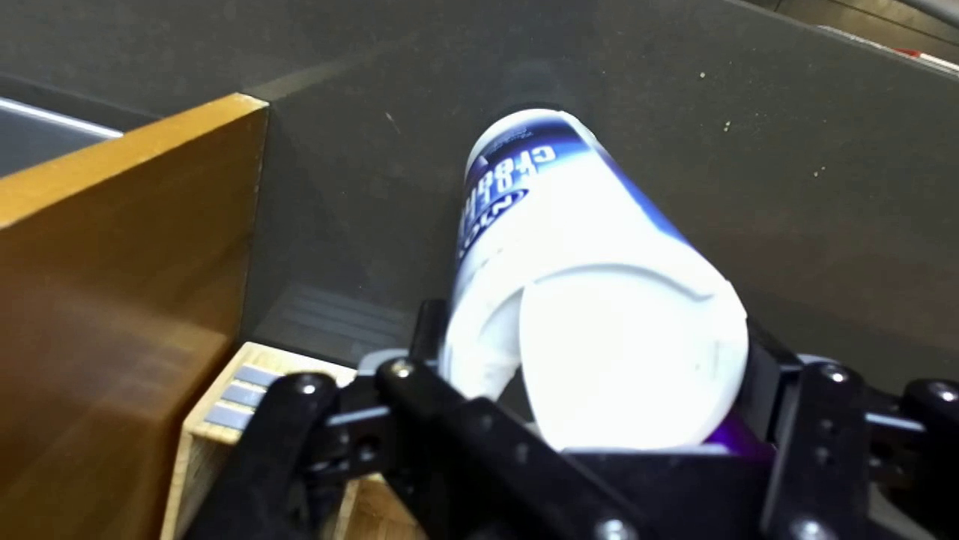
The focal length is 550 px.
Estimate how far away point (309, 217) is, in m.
0.338
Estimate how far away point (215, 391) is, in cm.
32.8
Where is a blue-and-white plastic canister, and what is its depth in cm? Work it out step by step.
Pixel: (594, 302)
Opposite edges: (458, 266), (741, 304)
Apparent size = sqrt((741 - 458)**2 + (304 - 266)**2) = 286 px
True size ~ 7.3 cm
Depth = focal length * true size / apparent size = 550 * 7.3 / 286 = 14.0 cm
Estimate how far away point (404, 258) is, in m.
0.346
